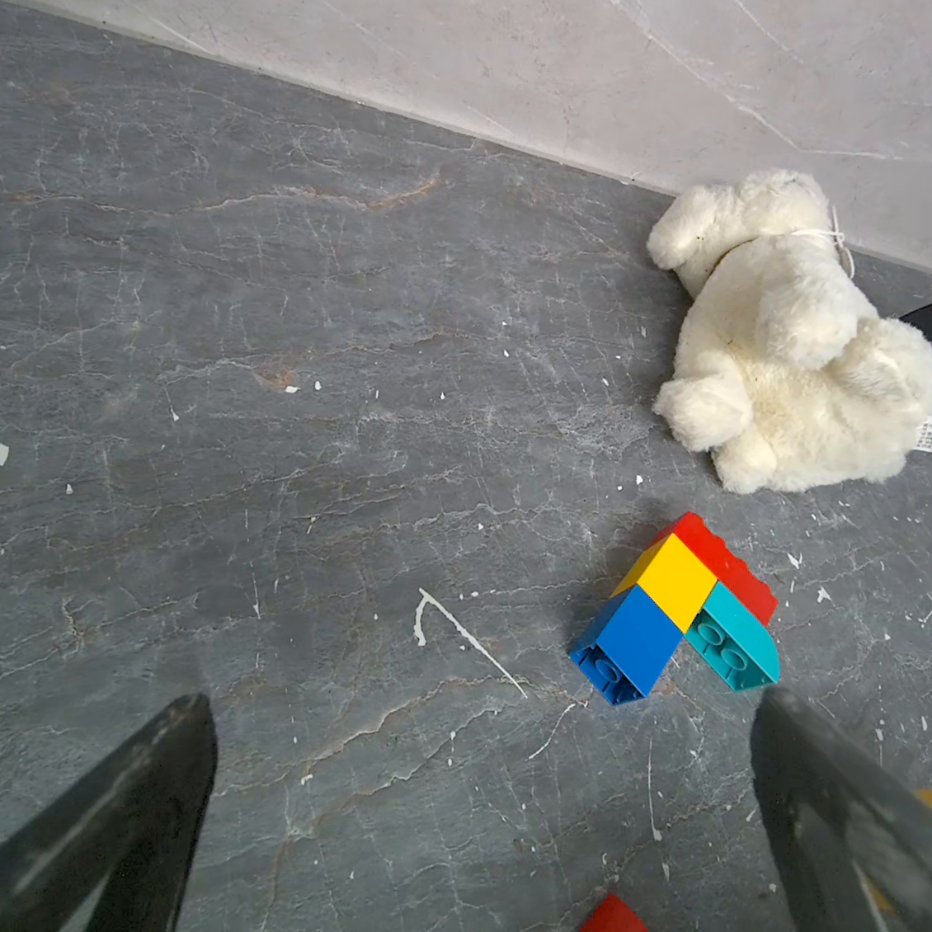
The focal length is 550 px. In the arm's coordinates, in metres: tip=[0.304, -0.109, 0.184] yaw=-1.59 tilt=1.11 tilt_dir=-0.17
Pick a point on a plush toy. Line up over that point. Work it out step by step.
Plush toy: pixel (806, 389)
Where the gripper would land: (363, 792)
Error right in the image ≈ 0.233 m
Error up in the image ≈ 0.193 m
Image right, in the arm's axes = (cos(yaw), sin(yaw)) = (cos(-1.59), sin(-1.59)) = (-0.019, -1.000)
Image up, in the arm's axes = (-sin(yaw), cos(yaw)) = (1.000, -0.019)
Move = error right × image right + error up × image up = 0.233 × (-0.019, -1.000) + 0.193 × (1.000, -0.019) = (0.189, -0.237) m
Goal = tip + move = (0.304, -0.109) + (0.189, -0.237) = (0.493, -0.346) m
Distance to move = √(0.189² + (-0.237)²) = 0.303 m
Lined up before the move (within 0.02 m)? 0.303 ≥ 0.02, so no
